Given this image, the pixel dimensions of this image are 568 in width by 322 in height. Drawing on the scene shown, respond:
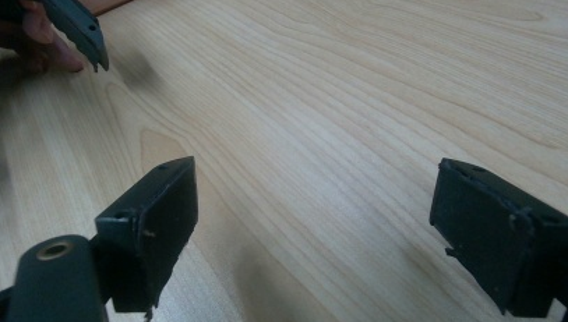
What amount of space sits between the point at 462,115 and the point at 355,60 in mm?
67

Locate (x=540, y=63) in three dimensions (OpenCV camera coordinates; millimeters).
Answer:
(136, -52, 160)

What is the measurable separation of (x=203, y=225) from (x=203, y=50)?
0.131 metres

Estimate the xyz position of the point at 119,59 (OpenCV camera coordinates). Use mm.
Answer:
(-116, -72, 213)

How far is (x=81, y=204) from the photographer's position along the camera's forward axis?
0.142 meters

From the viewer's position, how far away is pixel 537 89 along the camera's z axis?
0.149 meters

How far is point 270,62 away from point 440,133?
0.107 metres

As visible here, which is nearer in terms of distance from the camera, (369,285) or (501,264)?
(501,264)

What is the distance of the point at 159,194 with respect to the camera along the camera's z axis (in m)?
0.069

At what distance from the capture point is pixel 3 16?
17.5cm

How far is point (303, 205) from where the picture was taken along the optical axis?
0.127m

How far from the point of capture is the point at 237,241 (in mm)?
121

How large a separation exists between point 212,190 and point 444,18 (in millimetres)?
181

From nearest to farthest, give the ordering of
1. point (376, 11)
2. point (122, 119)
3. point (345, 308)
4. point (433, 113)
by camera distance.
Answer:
point (345, 308) < point (433, 113) < point (122, 119) < point (376, 11)

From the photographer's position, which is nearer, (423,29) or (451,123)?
(451,123)

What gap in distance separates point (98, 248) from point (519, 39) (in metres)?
0.224

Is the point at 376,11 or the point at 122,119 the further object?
the point at 376,11

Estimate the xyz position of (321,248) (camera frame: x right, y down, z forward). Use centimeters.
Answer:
(1.4, 3.3, 11.5)

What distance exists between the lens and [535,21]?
0.181 m

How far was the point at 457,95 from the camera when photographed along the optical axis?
6.04 inches

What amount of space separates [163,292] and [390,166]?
10.5 centimetres

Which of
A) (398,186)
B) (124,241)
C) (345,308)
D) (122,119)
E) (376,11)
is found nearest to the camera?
(124,241)

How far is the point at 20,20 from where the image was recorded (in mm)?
179
